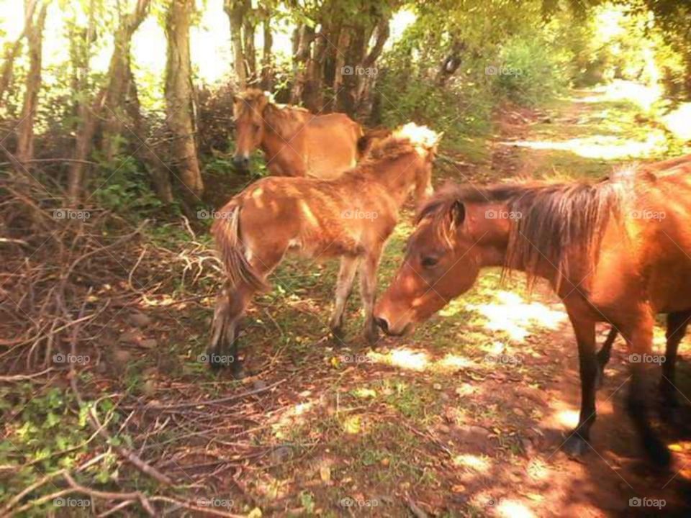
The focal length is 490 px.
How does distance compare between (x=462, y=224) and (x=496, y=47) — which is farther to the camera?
(x=496, y=47)

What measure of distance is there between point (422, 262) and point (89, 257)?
11.5 feet

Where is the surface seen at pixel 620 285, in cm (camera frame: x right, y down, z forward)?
(181, 18, 325)

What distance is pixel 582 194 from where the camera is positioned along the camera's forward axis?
3.35 metres

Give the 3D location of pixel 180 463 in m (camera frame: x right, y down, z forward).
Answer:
(-1.17, 1.45, 3.50)

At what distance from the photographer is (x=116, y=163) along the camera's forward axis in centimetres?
621

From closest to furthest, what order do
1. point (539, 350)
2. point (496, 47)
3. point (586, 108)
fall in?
point (539, 350)
point (496, 47)
point (586, 108)

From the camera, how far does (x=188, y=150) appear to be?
6.84 m

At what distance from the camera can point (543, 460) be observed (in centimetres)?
364

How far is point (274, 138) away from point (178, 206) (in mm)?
1793

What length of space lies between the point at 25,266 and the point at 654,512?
17.7 ft

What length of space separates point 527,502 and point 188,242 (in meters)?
4.40

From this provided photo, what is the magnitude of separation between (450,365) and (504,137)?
36.6 ft

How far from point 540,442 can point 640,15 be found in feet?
37.3

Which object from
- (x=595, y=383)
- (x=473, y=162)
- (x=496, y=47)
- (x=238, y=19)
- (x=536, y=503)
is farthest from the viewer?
(x=496, y=47)

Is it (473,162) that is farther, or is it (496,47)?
(496,47)

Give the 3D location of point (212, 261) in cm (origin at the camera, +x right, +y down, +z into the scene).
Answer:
(-153, 3, 568)

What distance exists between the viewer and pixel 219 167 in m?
7.89

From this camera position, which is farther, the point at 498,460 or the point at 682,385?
the point at 682,385

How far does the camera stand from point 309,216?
4.60 m

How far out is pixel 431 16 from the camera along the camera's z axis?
959 cm

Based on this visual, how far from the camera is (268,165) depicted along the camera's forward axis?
768cm

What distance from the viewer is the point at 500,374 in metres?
4.55
